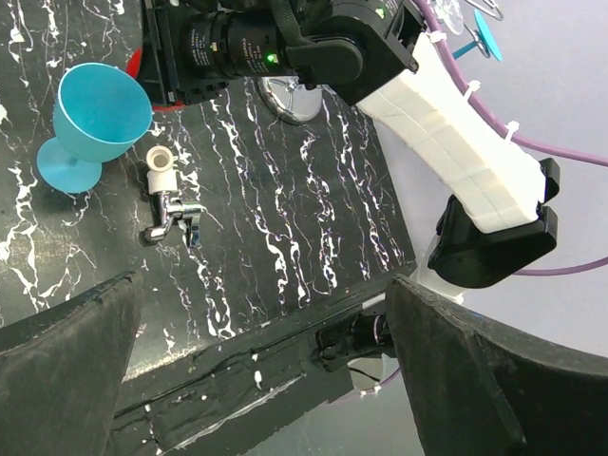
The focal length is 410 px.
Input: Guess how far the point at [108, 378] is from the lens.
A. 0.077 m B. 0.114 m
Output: B.
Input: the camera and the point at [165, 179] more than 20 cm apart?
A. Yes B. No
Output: A.
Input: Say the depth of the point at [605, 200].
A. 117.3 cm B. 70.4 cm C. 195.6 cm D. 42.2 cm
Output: B.
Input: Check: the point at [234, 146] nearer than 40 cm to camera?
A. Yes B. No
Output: B.
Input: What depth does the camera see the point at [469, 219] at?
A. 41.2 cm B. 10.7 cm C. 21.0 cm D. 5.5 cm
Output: A.
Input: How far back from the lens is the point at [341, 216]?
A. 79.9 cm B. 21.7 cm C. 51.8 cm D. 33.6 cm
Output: A.
